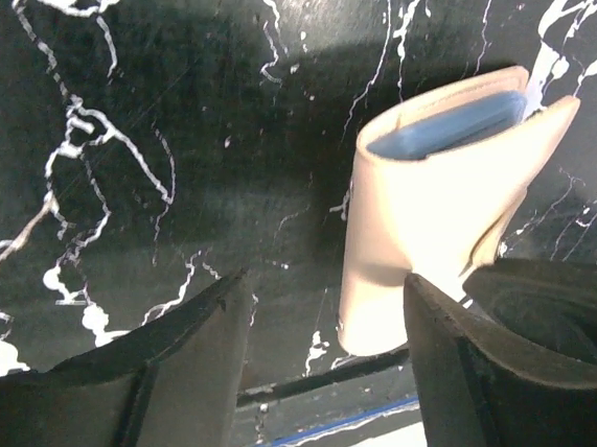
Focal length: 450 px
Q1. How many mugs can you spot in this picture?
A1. None

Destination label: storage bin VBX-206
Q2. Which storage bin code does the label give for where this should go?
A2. The label says it should go to storage bin VBX-206.

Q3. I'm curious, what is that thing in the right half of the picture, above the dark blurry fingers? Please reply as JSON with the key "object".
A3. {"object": "a peach-coloured, packet-like item with a blue inside"}

Q4. What's the distance to the spot at (328, 428) from the camera position in centimeters? Reply in plain English.
A4. The z-distance from the camera to the spot at (328, 428) is 33.6cm.

Q5. How far back from the lens is the spot at pixel (451, 130) in centimeters? Reply in plain English.
A5. The picture puts the spot at pixel (451, 130) at a depth of 14.0cm.

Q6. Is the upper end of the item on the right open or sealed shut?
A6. Open

